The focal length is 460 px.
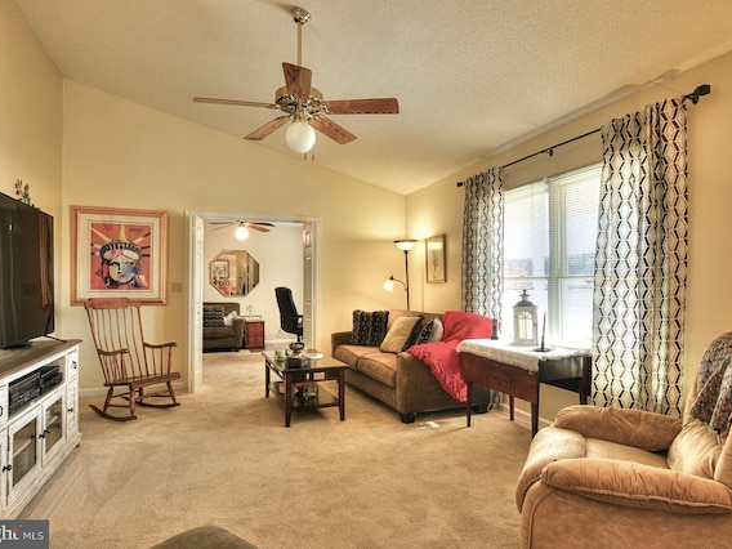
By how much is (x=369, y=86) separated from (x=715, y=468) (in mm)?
3296

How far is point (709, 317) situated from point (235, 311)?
295 inches

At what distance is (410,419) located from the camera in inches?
154

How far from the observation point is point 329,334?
5.88 metres

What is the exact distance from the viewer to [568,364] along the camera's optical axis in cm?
313

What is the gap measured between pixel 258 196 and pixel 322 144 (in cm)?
107

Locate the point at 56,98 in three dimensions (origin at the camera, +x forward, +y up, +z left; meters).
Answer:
(4.59, 1.74, 3.06)

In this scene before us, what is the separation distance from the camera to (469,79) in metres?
3.24

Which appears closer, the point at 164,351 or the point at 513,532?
the point at 513,532

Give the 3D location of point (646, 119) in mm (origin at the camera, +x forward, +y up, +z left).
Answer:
(2827, 962, -1736)

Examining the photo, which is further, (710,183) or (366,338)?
(366,338)

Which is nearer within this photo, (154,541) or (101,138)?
(154,541)

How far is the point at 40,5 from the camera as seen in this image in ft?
11.7

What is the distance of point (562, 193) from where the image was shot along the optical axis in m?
3.69

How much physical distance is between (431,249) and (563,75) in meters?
2.84

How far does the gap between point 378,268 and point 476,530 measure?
13.8 ft

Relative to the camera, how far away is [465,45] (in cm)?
289

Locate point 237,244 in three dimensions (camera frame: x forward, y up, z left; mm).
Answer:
(9185, 601, 2547)

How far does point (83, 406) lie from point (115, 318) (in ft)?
3.05

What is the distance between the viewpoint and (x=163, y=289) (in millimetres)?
5161

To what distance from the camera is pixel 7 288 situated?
2565 mm

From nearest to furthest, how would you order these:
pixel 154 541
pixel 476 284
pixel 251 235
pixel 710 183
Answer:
pixel 154 541 < pixel 710 183 < pixel 476 284 < pixel 251 235

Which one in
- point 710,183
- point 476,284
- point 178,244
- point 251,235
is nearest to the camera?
point 710,183
